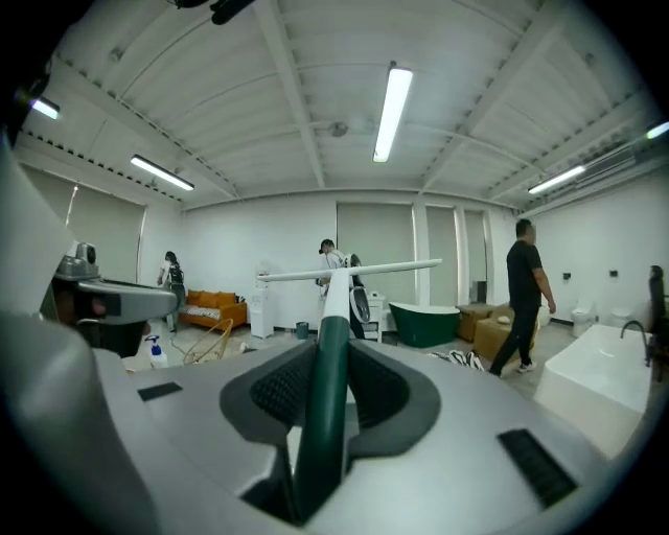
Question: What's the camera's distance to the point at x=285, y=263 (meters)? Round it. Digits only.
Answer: 2.84

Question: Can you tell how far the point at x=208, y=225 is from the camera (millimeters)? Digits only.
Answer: 2984

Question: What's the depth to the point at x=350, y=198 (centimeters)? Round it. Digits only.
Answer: 289

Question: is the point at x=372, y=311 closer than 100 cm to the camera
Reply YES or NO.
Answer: NO

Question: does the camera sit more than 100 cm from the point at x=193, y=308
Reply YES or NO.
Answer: YES

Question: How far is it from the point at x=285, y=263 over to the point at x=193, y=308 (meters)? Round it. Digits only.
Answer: 2.02

